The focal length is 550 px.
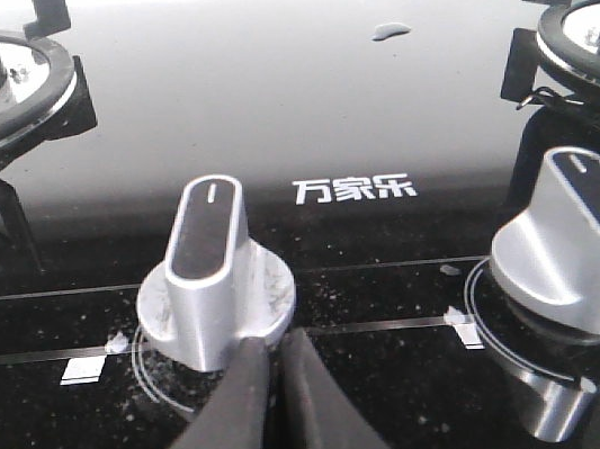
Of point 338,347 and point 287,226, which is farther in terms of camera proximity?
point 287,226

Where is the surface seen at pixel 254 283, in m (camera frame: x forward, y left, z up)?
(0.153, 0.012, -0.016)

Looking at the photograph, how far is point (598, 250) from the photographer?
136mm

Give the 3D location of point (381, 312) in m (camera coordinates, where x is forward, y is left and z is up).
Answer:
(0.172, -0.025, -0.027)

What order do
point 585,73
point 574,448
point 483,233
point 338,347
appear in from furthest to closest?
point 585,73 → point 483,233 → point 338,347 → point 574,448

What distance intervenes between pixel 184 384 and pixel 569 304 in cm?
10.3

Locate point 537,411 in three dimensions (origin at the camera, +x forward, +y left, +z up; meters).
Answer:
(0.144, -0.060, -0.047)

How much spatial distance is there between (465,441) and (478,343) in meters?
0.03

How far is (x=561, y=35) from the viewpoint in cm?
31.8

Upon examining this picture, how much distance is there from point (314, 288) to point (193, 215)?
0.05m

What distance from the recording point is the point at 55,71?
300mm

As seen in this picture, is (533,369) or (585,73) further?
(585,73)

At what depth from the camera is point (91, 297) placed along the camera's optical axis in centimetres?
17.9

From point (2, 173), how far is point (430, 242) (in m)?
0.18

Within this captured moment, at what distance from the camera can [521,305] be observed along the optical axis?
0.17m

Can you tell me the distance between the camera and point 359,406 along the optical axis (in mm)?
146

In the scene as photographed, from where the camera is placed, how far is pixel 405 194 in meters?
0.22

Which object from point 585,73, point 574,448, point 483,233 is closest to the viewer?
point 574,448

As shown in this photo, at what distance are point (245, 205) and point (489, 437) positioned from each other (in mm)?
120

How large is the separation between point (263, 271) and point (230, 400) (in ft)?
0.26

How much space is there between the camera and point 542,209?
0.16 meters

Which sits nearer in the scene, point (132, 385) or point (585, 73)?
point (132, 385)

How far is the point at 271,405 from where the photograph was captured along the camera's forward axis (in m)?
0.10
